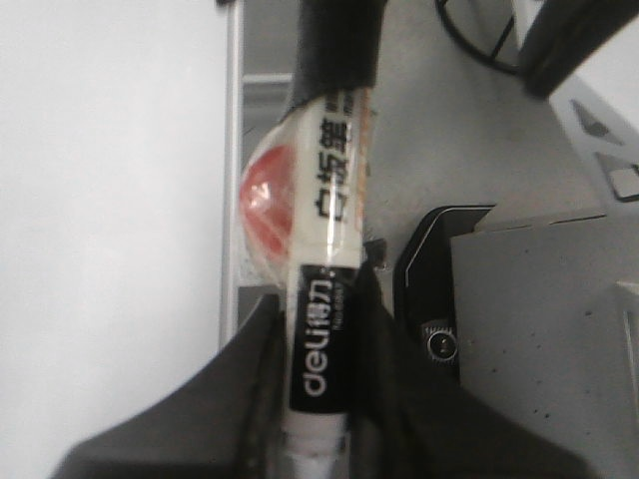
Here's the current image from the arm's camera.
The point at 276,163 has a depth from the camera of 11 cm.
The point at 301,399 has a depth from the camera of 10 cm.
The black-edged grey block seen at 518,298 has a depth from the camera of 64 cm.
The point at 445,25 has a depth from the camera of 114 cm.
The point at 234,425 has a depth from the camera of 6 cm.
